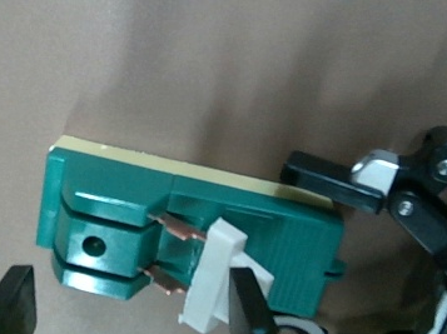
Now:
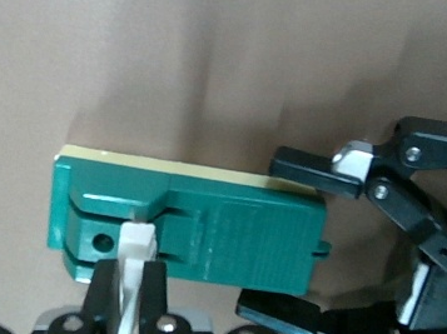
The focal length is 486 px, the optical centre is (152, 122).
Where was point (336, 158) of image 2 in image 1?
[356, 167]
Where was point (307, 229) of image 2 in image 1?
[320, 244]
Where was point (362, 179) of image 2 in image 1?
[385, 192]
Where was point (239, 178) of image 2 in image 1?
[248, 184]
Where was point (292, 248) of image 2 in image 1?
[302, 264]
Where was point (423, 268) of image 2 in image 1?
out of view
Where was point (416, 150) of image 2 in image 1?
out of view
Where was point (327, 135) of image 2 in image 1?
[347, 141]
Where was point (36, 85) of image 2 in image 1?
[35, 69]
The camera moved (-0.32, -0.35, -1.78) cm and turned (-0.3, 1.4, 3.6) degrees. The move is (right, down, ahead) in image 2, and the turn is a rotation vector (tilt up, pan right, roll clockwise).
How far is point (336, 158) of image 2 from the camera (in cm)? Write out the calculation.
Match in image 1: (356, 167)
Lens distortion: small
With the camera's turn undone = (356, 167) rotated by (0.3, -1.4, -3.6) degrees = (344, 152)
Parallax in x = 344 − 336 = 8 px, too small to triangulate
Depth by eye ≈ 19.7 cm
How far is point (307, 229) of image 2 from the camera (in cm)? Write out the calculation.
Match in image 1: (320, 244)
Lens distortion: small
With the camera's turn undone = (320, 244) rotated by (0.3, -1.4, -3.6) degrees = (314, 230)
Parallax in x = 314 − 307 = 7 px, too small to triangulate
Depth by eye ≈ 20.1 cm
